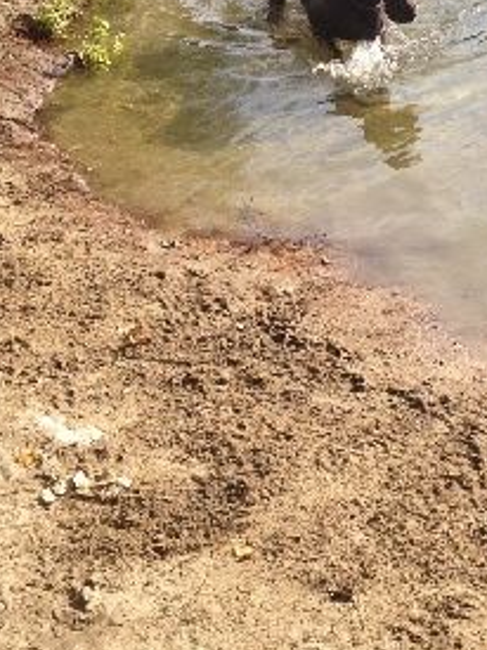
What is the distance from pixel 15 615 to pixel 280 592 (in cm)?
88

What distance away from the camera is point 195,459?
504 centimetres

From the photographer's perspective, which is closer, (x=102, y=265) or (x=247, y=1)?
(x=102, y=265)

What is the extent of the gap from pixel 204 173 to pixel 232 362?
8.24ft

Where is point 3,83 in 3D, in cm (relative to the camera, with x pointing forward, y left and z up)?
(888, 172, 173)

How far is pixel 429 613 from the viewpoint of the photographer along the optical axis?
4304 millimetres

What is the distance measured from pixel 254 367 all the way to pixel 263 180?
7.89ft

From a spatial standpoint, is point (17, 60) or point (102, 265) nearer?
point (102, 265)

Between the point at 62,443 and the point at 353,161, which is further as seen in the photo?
the point at 353,161

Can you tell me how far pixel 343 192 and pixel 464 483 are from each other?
3.05 m

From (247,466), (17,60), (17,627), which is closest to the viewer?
(17,627)

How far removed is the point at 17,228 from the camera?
6865mm

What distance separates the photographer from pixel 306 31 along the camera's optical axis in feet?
33.3

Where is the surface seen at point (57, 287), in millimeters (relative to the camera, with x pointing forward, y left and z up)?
(6264, 919, 194)

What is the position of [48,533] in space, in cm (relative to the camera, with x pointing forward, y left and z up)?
(465, 70, -74)

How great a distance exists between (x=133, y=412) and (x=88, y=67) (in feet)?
15.9

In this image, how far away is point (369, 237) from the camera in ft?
23.2

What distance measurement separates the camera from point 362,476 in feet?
16.3

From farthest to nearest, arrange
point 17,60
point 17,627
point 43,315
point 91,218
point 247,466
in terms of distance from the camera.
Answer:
point 17,60 → point 91,218 → point 43,315 → point 247,466 → point 17,627

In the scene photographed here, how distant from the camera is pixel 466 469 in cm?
500

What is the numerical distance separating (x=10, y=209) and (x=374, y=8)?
3485mm

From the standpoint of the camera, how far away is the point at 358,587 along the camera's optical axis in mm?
4415

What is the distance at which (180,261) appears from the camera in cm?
664
